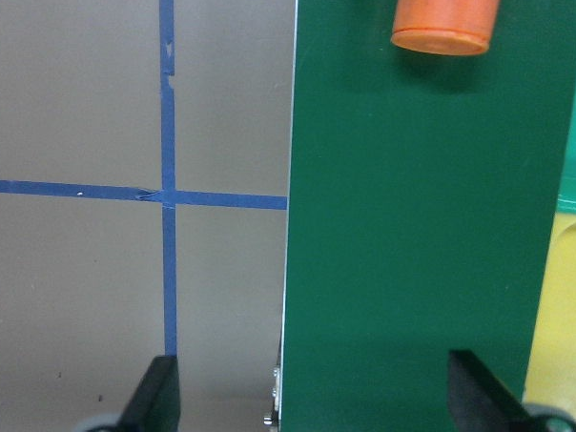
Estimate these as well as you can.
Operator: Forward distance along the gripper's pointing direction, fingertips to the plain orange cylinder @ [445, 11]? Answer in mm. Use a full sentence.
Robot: The forward offset of the plain orange cylinder @ [445, 11] from the gripper's fingertips along the gripper's axis is 51 mm.
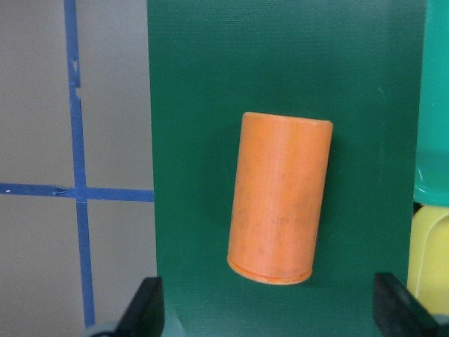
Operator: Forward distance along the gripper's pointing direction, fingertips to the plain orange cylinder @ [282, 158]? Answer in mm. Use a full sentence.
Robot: The forward offset of the plain orange cylinder @ [282, 158] from the gripper's fingertips along the gripper's axis is 10 mm.
